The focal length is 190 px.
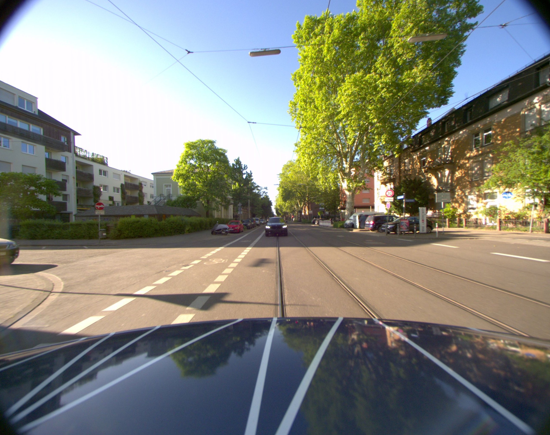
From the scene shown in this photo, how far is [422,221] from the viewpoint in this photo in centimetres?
1527

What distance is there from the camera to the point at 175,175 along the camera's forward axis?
92.7ft

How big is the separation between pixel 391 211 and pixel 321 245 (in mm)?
25670

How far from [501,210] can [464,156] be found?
24.8 ft

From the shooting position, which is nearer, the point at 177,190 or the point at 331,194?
the point at 177,190

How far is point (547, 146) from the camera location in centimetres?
1362

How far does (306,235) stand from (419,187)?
21.3 meters

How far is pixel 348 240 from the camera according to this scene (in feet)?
44.2

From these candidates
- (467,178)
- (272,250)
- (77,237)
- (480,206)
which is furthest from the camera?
(467,178)

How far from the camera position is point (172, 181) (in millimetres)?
34960

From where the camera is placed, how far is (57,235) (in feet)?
55.6

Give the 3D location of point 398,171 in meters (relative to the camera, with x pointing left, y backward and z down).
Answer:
(-22.42, -35.20, -8.33)

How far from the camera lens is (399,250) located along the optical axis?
932 centimetres

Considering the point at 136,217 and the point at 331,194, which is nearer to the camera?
the point at 136,217

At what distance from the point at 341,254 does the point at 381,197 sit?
38945 mm

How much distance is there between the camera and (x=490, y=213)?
18.1 meters

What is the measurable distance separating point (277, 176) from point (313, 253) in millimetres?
55558

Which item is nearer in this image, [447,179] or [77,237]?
[77,237]

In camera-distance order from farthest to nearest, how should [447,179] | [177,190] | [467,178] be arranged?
[177,190]
[447,179]
[467,178]

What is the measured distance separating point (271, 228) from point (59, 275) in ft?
40.1

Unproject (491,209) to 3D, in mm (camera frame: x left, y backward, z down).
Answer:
(-20344, -18220, -707)

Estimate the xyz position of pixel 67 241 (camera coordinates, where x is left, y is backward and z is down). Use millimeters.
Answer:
(17176, -16086, 1997)

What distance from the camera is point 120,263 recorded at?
795cm
